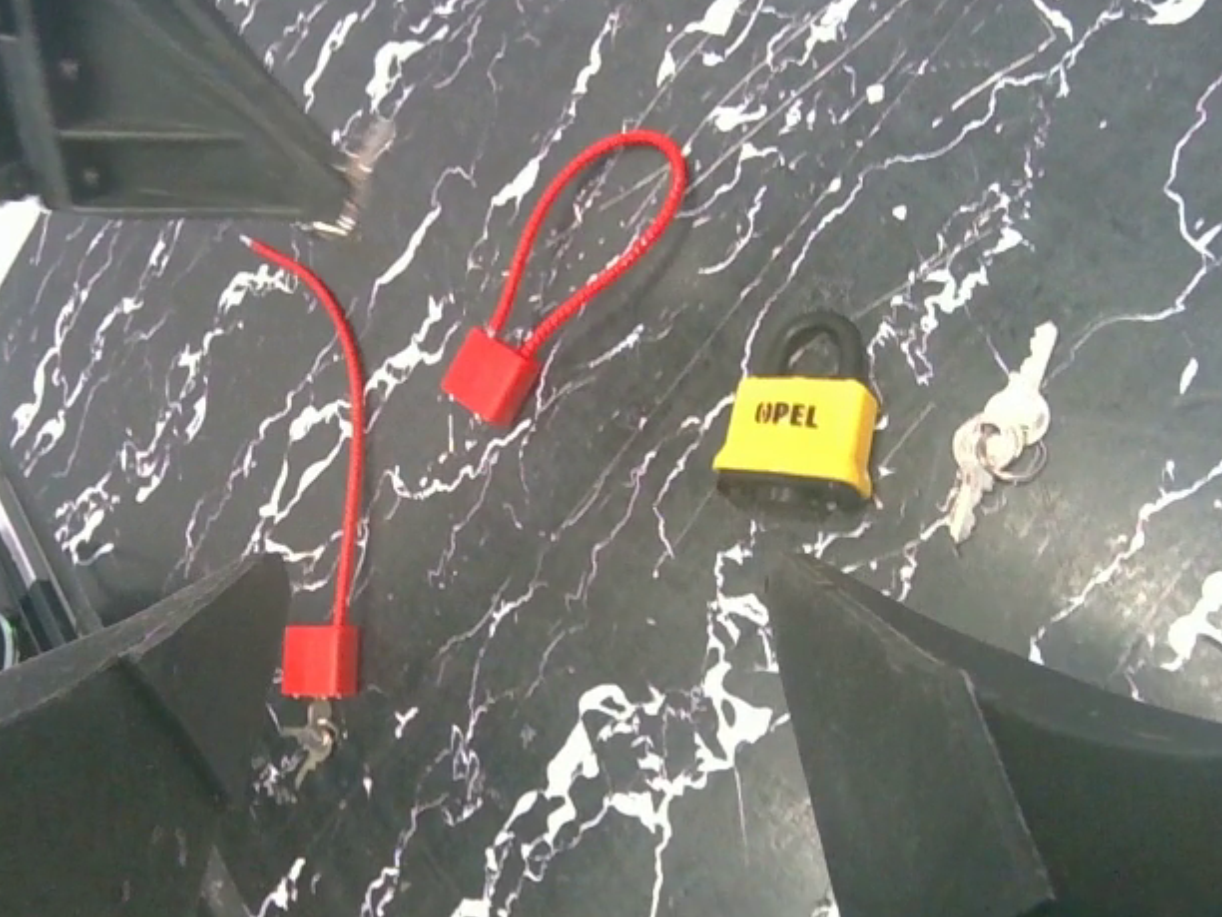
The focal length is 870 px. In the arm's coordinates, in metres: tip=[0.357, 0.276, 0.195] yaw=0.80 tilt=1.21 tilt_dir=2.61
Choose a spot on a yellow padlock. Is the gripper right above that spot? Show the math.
Yellow padlock: at (793, 460)
Going straight down, the gripper lands at: (802, 629)
Error right in the picture: about 0.011 m
Error up in the picture: about 0.051 m
Picture right, in the arm's axes = (cos(yaw), sin(yaw)) = (cos(0.80), sin(0.80)) = (0.697, 0.717)
Picture up, in the arm's axes = (-sin(yaw), cos(yaw)) = (-0.717, 0.697)
Move = error right * picture right + error up * picture up = 0.011 * (0.697, 0.717) + 0.051 * (-0.717, 0.697) = (-0.029, 0.043) m
Target = tip + move = (0.357, 0.276) + (-0.029, 0.043) = (0.328, 0.319) m
Length of the move = sqrt((-0.029)^2 + 0.043^2) = 0.052 m
Lined up (within 0.02 m)? 0.052 >= 0.02, so no
